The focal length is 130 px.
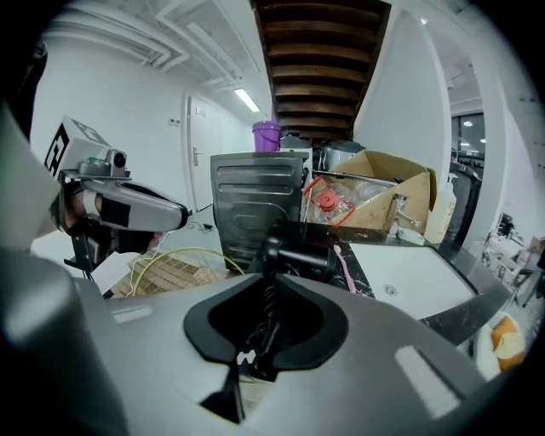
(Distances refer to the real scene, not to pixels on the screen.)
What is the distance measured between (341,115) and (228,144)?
2539mm

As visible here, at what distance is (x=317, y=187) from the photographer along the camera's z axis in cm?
56.5

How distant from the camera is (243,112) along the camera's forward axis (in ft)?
10.166

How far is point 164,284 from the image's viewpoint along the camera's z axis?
0.861 m

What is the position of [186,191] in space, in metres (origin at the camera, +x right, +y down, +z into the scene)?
(-1.472, -0.391, 1.942)

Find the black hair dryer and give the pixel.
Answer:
(294,251)

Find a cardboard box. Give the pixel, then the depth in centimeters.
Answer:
(373, 214), 45.9 centimeters

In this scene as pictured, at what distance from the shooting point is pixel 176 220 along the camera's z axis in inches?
3.98

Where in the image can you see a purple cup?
(266, 137)

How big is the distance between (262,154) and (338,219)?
452mm

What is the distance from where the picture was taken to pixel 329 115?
168.1cm

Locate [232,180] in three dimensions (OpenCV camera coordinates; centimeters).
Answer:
(-21.8, -18.4, 66.8)

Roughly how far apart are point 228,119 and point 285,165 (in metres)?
3.185

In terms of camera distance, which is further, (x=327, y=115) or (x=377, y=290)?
(x=327, y=115)

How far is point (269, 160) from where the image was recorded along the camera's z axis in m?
0.592

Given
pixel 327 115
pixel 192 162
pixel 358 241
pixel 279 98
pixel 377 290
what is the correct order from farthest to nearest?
1. pixel 192 162
2. pixel 327 115
3. pixel 279 98
4. pixel 358 241
5. pixel 377 290

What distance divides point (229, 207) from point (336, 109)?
2114 mm

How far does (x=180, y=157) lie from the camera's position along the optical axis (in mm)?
1712

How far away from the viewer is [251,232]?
770 millimetres

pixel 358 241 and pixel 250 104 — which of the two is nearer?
pixel 358 241
